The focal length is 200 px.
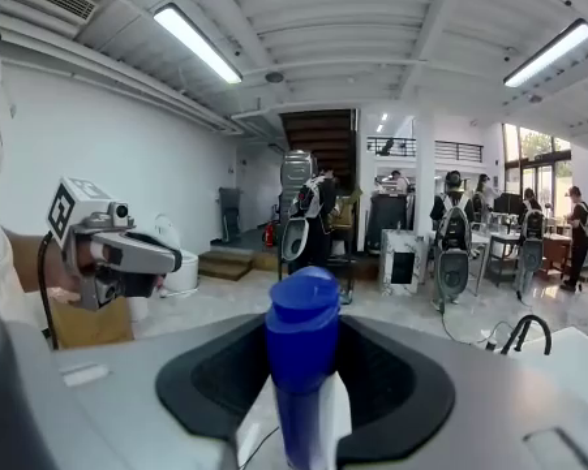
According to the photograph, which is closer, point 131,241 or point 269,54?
point 131,241

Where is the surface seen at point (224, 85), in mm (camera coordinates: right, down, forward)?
(-1045, -2161, 2349)

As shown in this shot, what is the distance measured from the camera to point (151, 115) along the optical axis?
2.120 meters

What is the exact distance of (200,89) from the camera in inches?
93.88

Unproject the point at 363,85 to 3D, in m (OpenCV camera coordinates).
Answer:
(0.968, -2.144, 2.260)

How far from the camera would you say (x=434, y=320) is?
172.3 centimetres

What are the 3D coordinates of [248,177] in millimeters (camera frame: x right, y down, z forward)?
(-1200, -1483, 4935)

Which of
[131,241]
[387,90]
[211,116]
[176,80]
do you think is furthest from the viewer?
[211,116]

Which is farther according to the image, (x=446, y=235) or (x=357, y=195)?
(x=357, y=195)

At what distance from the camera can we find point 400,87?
2.010 metres

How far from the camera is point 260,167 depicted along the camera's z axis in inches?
212.79

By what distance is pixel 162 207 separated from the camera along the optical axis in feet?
8.505

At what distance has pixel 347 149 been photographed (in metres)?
3.655

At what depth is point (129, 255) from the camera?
7.14 inches

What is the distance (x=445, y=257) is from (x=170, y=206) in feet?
12.008

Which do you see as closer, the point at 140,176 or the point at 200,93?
the point at 140,176

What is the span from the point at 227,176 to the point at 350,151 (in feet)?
8.676

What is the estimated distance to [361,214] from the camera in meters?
3.052

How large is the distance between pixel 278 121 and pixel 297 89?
90.6 centimetres

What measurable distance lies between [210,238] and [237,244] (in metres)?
0.548

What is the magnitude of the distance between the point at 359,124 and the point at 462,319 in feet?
10.191

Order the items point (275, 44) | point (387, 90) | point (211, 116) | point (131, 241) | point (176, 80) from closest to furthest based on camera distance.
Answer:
point (131, 241), point (275, 44), point (176, 80), point (387, 90), point (211, 116)

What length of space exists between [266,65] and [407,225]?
3065mm
